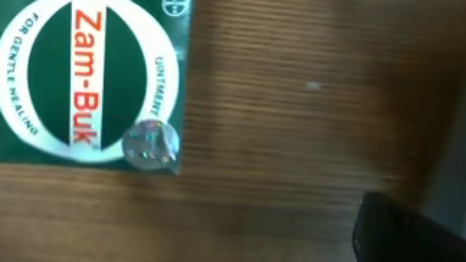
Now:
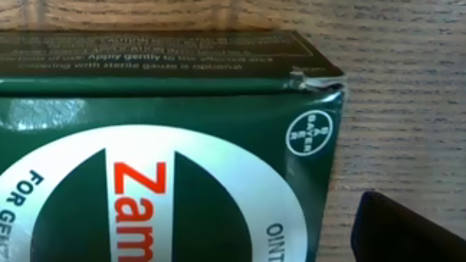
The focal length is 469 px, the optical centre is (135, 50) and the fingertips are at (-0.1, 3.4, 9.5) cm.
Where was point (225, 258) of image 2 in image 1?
[132, 76]
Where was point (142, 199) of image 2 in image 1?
[88, 33]
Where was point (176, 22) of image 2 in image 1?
out of view
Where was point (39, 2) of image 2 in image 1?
out of view
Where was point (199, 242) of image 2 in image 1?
[118, 64]
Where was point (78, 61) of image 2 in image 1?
out of view
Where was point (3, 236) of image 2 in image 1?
[14, 54]
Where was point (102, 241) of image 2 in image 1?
[67, 59]
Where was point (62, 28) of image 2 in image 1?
out of view
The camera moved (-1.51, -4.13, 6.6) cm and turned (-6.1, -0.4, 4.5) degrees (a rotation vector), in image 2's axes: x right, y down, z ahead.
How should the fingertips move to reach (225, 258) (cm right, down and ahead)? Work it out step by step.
Same point in image 1: (132, 76)
Lens distortion: small
Corrected for the turn = (132, 76) rotated by (6.1, 0.4, -4.5) degrees = (135, 26)
Disparity in y = 26 - 258 = -232 px
Pixels from centre = 26 - 50 = -24 px
Depth = (focal length × move down - pixels from centre × move ahead) / disparity = (469 × (-4.13) - (-24) × 6.6) / (-232) = (-1936.97 - (-158.4)) / (-232) = -1778.57 / (-232) = 7.7 cm
Right of the camera = (x - centre x) × depth / focal length = (225 - 135) × 7.7 / 469 = 1.5 cm
Down from the camera = (y - centre y) × depth / focal length = (258 - 50) × 7.7 / 469 = 3.4 cm
From the fingertips = (right, down, depth) - fingertips = (1.5, 3.4, 7.7) - (-0.1, 3.4, 9.5) = (1.6, 0.0, -1.8) cm
Would the fingertips close on that exact spot? yes
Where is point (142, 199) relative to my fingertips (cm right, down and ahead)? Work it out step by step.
Same point in image 1: (88, 33)
Lens distortion: small
Corrected for the turn = (88, 33) rotated by (6.1, 0.4, -4.5) degrees = (88, -14)
Disparity in y = -14 - 199 = -213 px
Pixels from centre = -14 - 50 = -64 px
Depth = (focal length × move down - pixels from centre × move ahead) / disparity = (469 × (-4.13) - (-64) × 6.6) / (-213) = (-1936.97 - (-422.4)) / (-213) = -1514.57 / (-213) = 7.1 cm
Right of the camera = (x - centre x) × depth / focal length = (142 - 135) × 7.1 / 469 = 0.1 cm
Down from the camera = (y - centre y) × depth / focal length = (199 - 50) × 7.1 / 469 = 2.3 cm
From the fingertips = (right, down, depth) - fingertips = (0.1, 2.3, 7.1) - (-0.1, 3.4, 9.5) = (0.2, -1.1, -2.4) cm
Would the fingertips close on that exact spot? no
